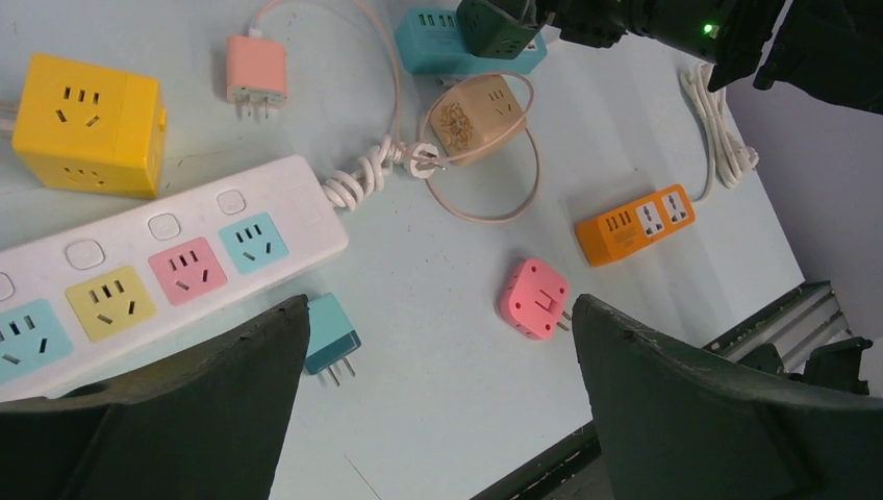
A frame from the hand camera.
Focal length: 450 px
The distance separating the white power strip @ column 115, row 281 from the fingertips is 8.5 inches.
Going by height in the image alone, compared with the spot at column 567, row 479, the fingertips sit higher.
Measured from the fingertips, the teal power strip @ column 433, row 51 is 12.7 inches away.
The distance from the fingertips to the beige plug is 10.4 inches.
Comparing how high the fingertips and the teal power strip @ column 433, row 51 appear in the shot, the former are lower.
